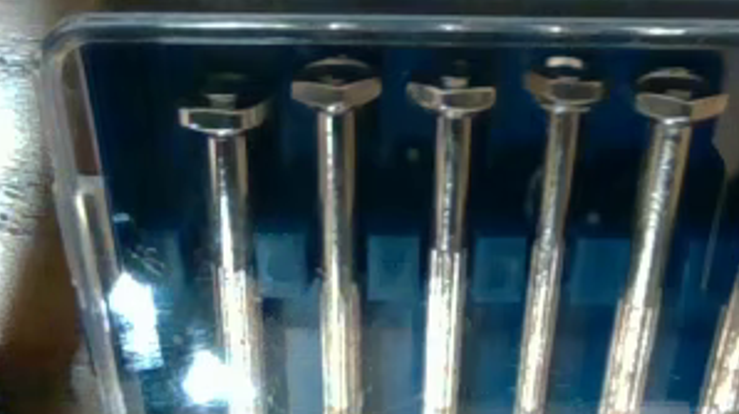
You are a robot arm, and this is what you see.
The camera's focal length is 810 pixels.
From the lens, point (x=207, y=343) is about 79 mm away.
The range from the camera to point (x=164, y=348) is 80 mm.
Measured point to point, point (x=207, y=343) and point (x=311, y=259) are 14 mm apart.
